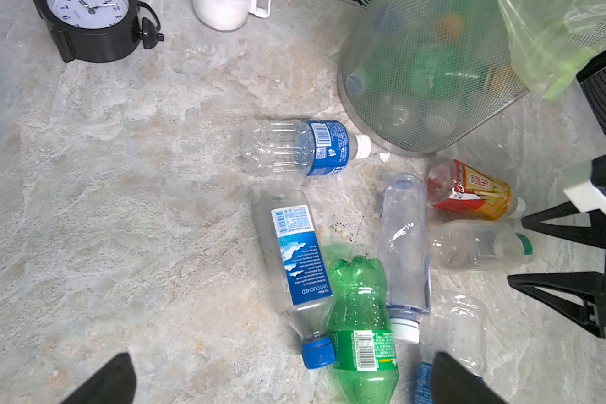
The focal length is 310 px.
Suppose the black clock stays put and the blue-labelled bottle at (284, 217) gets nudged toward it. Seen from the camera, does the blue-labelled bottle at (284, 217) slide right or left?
left

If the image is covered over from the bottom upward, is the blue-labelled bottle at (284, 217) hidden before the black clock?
yes

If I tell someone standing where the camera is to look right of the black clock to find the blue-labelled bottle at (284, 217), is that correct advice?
yes

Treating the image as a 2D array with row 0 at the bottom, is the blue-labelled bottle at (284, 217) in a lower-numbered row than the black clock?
yes

